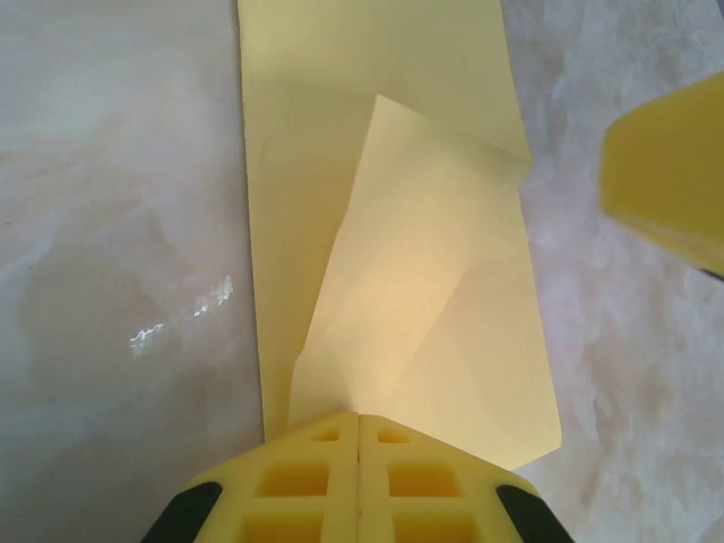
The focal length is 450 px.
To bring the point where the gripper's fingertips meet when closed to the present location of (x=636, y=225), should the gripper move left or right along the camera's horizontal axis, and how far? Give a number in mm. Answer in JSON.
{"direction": "right", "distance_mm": 38}

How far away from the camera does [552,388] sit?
144 millimetres

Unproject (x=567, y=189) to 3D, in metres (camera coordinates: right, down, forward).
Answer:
(0.081, -0.033, 0.168)

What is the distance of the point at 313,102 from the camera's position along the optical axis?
0.11 meters

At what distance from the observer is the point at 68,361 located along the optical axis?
7.2 cm

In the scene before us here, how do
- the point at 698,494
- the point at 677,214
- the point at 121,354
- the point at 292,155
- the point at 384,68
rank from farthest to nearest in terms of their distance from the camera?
the point at 698,494 → the point at 384,68 → the point at 292,155 → the point at 121,354 → the point at 677,214

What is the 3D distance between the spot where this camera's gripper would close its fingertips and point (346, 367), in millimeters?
15

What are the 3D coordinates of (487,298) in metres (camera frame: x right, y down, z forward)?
(0.039, 0.007, 0.131)

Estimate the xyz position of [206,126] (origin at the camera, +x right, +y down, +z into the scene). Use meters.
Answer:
(-0.030, -0.031, 0.091)

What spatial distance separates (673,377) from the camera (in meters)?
0.20

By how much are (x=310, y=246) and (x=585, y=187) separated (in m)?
0.13

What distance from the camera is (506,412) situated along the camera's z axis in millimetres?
129

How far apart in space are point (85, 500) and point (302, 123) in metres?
0.09

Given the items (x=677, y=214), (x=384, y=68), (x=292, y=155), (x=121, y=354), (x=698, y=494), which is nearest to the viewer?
(x=677, y=214)

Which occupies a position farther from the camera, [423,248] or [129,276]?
[423,248]

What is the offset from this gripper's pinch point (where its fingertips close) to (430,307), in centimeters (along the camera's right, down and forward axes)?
(1.9, -2.6, 2.3)

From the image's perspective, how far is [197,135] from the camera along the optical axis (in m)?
0.09

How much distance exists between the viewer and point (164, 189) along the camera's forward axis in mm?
84

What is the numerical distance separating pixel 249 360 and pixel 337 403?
0.88 inches

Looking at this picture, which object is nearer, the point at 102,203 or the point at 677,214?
the point at 677,214

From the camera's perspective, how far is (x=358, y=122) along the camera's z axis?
113mm

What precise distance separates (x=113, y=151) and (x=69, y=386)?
1.64 inches

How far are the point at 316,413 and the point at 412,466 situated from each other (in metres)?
0.03

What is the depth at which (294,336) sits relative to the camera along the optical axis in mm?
94

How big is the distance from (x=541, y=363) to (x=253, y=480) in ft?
0.35

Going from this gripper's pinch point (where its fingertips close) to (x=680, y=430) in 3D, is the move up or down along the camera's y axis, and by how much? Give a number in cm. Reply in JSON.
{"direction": "down", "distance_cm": 3.4}

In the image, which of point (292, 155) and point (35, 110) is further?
point (292, 155)
